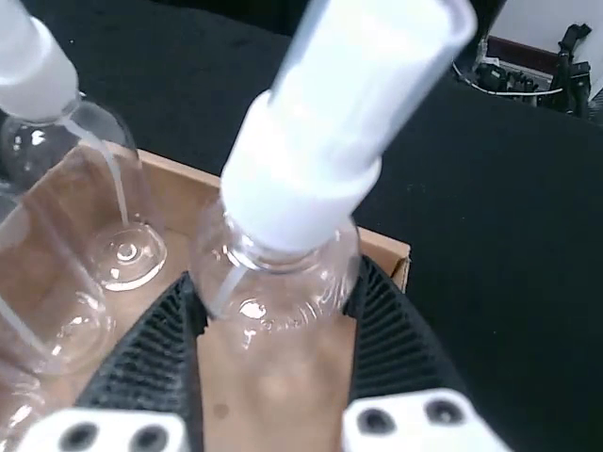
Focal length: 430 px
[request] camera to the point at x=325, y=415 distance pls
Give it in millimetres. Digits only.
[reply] 178
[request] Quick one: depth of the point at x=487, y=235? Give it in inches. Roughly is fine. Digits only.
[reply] 9
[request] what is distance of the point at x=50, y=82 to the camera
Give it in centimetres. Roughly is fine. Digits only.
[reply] 11
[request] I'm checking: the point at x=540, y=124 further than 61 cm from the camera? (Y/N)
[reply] N
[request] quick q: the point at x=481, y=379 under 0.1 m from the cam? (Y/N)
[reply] N
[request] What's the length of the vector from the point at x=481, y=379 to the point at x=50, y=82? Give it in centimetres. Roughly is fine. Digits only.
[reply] 20
